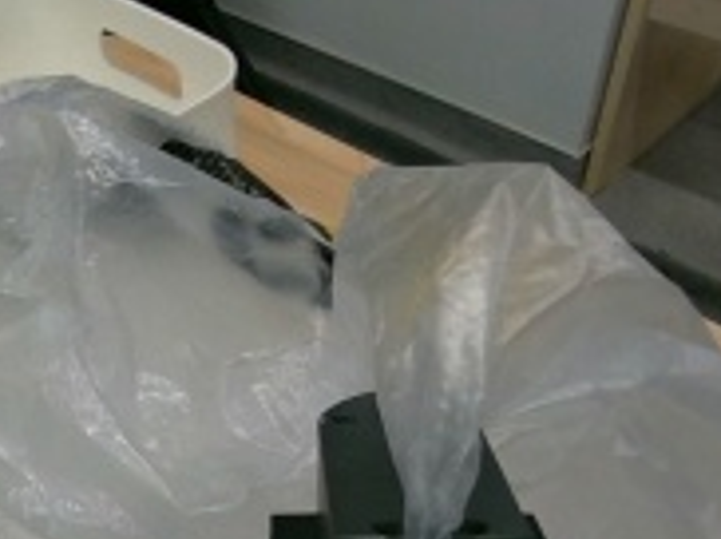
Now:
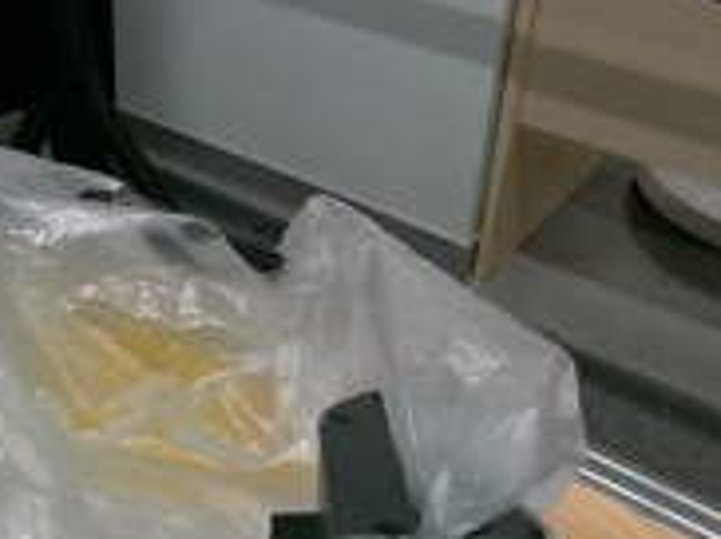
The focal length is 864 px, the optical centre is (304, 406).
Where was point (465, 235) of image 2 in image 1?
[576, 145]
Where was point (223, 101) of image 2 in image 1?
out of view
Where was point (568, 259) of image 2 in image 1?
[686, 177]
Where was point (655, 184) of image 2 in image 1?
out of view
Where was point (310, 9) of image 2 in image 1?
out of view
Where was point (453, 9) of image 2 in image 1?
out of view
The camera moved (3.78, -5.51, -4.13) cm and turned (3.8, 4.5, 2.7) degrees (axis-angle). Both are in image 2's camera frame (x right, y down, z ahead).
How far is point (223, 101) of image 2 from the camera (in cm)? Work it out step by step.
Same point in image 1: out of view, so can't triangulate
Depth ≈ 176.6 cm
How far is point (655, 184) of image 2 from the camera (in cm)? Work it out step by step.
Same point in image 1: out of view, so can't triangulate
Depth ≈ 172.7 cm
